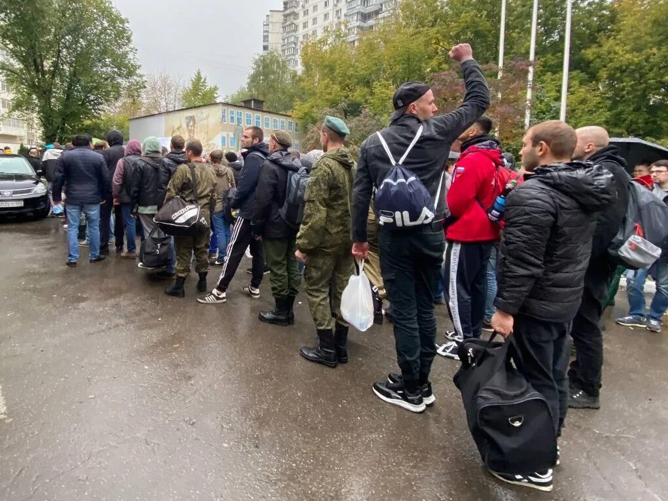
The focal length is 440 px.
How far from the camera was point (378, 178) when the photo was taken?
3.09 meters

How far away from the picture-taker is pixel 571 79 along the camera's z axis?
21813 mm

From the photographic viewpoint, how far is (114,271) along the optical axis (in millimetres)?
6565

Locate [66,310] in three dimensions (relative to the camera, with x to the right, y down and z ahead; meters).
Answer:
(-3.01, 0.67, 4.92)

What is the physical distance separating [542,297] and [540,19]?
102 ft

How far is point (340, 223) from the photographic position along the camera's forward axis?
3.74 m

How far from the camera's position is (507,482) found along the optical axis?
2.52m

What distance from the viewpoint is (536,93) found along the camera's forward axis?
18.3 metres

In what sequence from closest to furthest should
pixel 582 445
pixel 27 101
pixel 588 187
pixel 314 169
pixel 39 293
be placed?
pixel 588 187 < pixel 582 445 < pixel 314 169 < pixel 39 293 < pixel 27 101

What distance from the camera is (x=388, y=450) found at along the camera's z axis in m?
2.74

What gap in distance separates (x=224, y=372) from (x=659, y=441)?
323 centimetres

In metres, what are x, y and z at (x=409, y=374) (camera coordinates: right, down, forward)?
(0.55, 0.89, 3.17)

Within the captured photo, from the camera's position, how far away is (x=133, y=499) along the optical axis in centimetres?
224

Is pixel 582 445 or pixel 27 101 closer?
pixel 582 445

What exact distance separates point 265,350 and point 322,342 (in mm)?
596

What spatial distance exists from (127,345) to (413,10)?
3438 cm

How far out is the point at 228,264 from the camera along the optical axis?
526 centimetres

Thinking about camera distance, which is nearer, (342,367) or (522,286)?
(522,286)

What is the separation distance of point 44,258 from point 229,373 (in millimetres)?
5327

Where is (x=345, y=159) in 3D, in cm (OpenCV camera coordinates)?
(9, -77, 371)

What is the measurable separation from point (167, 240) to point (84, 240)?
11.8 ft

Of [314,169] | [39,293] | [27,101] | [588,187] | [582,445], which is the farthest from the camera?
[27,101]
